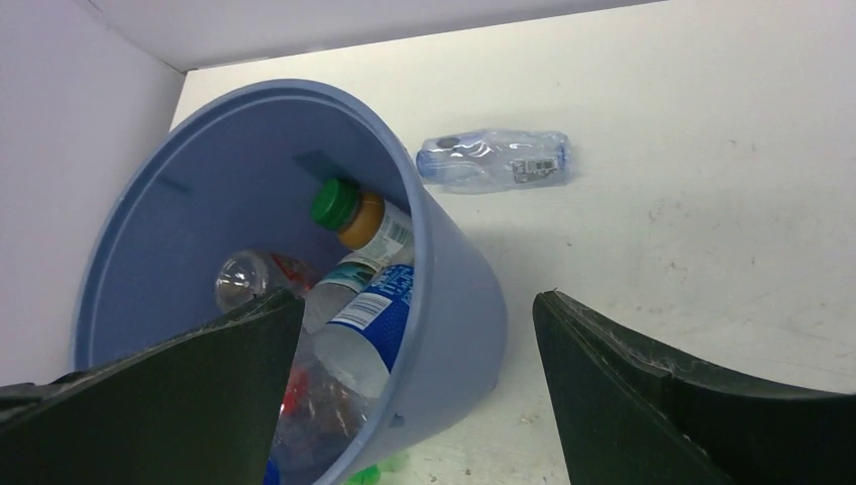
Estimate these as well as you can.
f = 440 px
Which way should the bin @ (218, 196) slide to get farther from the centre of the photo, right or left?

Left

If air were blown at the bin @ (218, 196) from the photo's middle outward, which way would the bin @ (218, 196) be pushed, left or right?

Left

